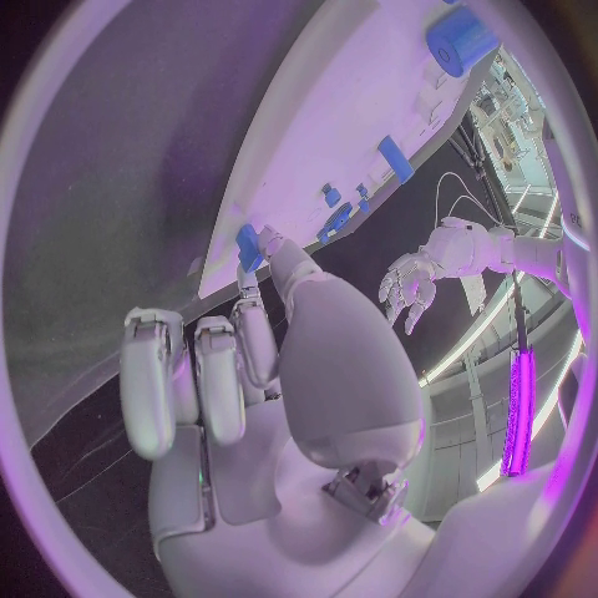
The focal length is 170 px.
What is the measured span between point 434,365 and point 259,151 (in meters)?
1.377

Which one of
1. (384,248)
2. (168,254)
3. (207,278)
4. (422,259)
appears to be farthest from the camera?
(384,248)

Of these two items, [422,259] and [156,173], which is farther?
[422,259]

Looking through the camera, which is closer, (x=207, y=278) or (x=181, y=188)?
(x=181, y=188)

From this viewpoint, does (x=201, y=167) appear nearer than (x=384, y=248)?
Yes

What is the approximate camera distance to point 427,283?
0.916 feet

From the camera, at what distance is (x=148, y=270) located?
0.088 metres

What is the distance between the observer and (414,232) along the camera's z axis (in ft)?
2.307

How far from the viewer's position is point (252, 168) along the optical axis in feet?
0.261

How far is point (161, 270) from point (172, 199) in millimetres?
53

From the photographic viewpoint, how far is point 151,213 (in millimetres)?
62

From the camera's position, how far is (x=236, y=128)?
61mm

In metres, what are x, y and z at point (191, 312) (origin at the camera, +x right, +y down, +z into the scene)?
(-0.132, 0.014, 0.192)

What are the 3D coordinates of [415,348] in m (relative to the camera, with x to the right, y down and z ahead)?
(0.809, 0.263, 0.921)

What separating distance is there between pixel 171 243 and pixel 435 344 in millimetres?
1339

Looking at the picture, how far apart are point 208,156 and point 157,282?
87mm

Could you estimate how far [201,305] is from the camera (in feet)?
0.661

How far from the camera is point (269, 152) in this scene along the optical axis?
7.3cm

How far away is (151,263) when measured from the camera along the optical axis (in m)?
0.085

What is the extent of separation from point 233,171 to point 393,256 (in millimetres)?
919

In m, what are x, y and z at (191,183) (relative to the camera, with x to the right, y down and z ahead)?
(-0.052, -0.047, 0.068)

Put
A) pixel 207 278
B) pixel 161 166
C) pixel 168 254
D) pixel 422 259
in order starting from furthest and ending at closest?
pixel 422 259 > pixel 207 278 > pixel 168 254 > pixel 161 166
